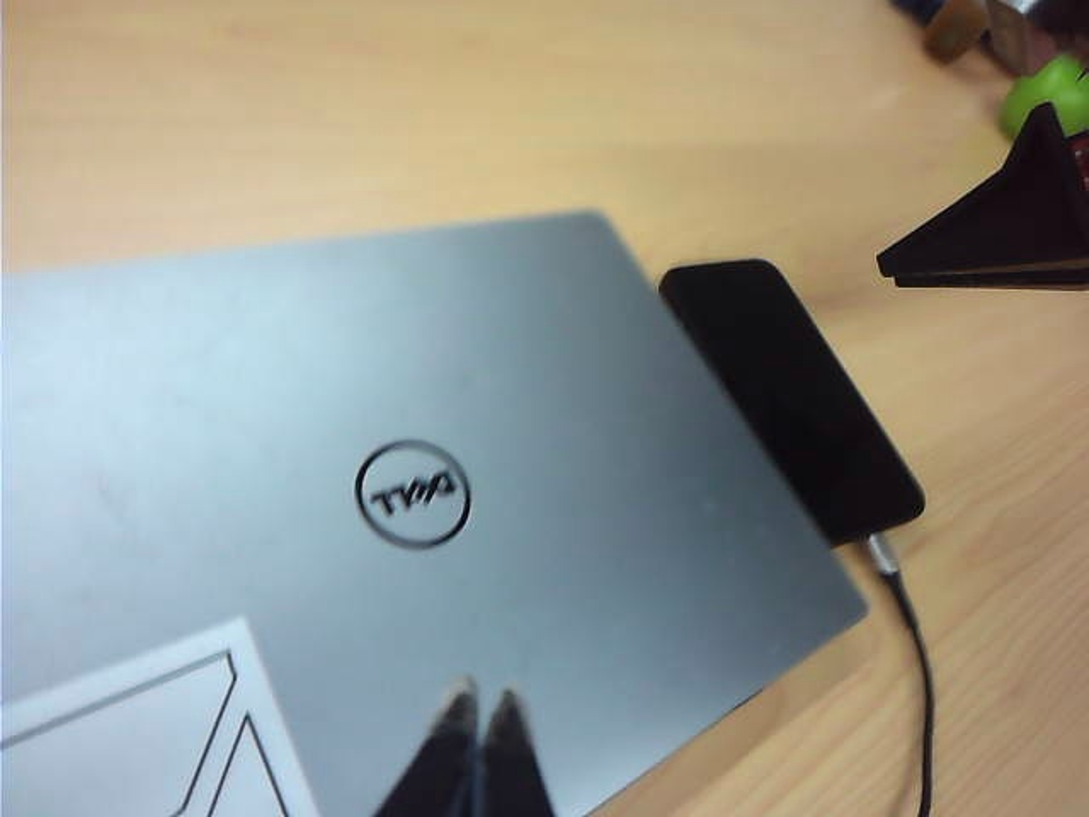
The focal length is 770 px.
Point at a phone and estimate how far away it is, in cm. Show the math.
Position in the image: (739, 310)
Edge pixels: (707, 264), (886, 527)
Size in pixels = √((886 − 707)² + (527 − 264)²) = 318 px
True size ≈ 16.2 cm
Distance from the camera = focal length × true size ÷ size in pixels = 770 × 16.2 ÷ 318 = 39.2 cm
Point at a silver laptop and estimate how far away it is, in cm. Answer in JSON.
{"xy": [324, 480], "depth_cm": 25.3}
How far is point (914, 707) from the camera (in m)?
0.33
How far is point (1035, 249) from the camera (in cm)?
30.4
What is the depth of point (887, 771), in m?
0.30
